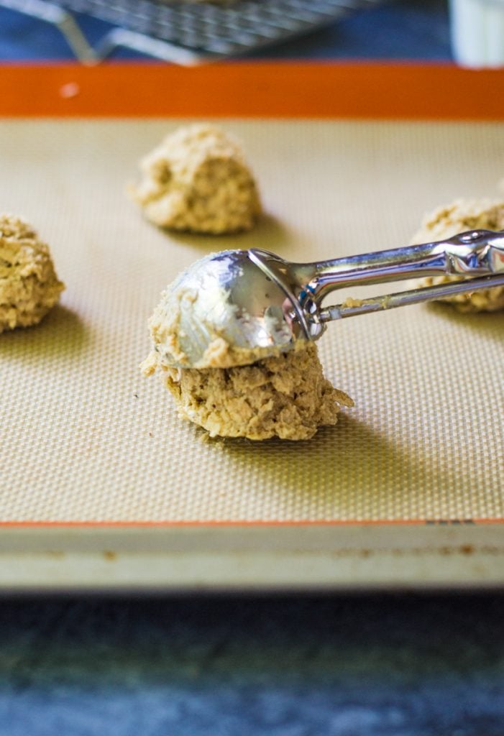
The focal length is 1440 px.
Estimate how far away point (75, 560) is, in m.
0.328
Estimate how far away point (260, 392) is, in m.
0.351
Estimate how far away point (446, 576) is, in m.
0.328
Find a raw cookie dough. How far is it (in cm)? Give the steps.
Pixel: (257, 396)
Edge pixels: (144, 372), (350, 399)
Size in pixels = √((350 - 144)² + (399 - 372)²) = 208 px
Physical size ≈ 5.1 cm
Depth = focal length · physical size / size in pixels = 1440 · 5.1 / 208 = 35.3 cm
